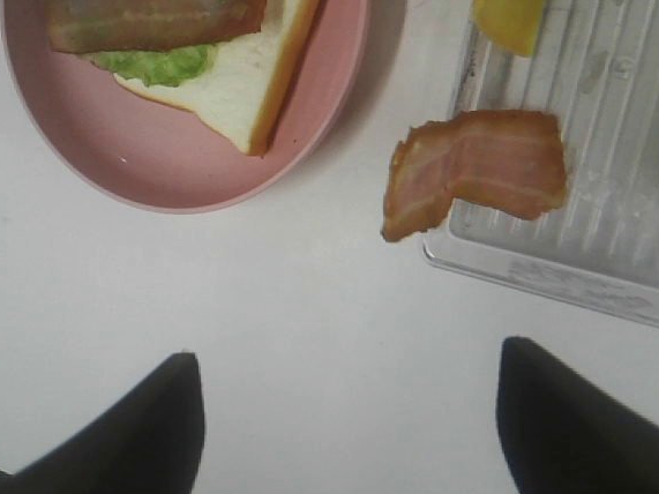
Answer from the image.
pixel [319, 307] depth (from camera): 12 in
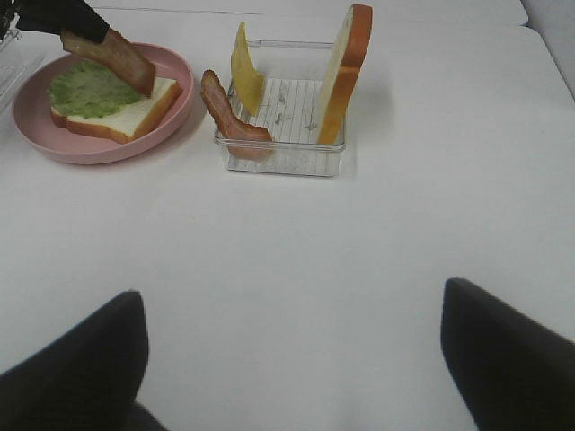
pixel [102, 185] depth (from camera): 19 in
